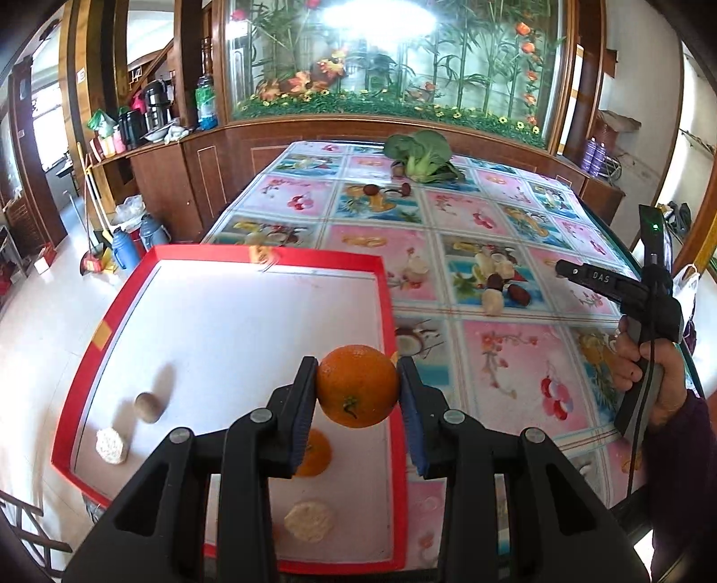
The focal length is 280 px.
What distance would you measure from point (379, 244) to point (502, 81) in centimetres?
141.2

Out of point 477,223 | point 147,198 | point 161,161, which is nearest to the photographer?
point 477,223

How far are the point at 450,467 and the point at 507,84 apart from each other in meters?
1.639

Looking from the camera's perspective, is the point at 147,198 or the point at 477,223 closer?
the point at 477,223

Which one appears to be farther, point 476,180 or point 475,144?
point 475,144

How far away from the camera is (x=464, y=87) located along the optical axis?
1.004 metres

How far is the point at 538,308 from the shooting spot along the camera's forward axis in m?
0.264

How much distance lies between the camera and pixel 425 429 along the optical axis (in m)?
0.072

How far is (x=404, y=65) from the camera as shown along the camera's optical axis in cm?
95.3

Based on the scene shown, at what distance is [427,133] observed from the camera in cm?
42.8

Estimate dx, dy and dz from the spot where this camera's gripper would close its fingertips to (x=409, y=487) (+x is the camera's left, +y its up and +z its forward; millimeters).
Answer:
(-35, -90, 15)

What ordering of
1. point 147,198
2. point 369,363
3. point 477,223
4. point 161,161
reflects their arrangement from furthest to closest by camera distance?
point 147,198 → point 161,161 → point 477,223 → point 369,363

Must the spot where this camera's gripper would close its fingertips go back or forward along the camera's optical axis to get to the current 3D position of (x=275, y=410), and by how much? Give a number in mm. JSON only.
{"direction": "back", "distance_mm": 50}

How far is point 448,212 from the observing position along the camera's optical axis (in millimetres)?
398

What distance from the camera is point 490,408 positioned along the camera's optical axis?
0.610ft

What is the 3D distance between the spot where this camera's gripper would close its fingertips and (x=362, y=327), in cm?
10.6

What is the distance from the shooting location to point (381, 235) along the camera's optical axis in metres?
0.342

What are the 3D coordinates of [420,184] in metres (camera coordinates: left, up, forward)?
(-0.119, 0.207, 0.473)

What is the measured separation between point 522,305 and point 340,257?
8.05 inches

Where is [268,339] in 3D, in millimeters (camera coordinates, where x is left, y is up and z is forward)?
(72, -36, 216)

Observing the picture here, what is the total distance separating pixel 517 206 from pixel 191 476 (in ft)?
1.920

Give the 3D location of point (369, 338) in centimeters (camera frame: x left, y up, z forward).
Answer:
(-1.2, -3.5, 22.8)

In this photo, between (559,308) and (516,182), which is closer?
(559,308)

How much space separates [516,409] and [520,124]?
1.530m

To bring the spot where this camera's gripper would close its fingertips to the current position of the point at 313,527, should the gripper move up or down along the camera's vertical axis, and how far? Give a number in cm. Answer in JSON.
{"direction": "down", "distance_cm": 8.5}

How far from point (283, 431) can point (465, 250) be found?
320 millimetres

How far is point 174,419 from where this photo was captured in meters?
0.153
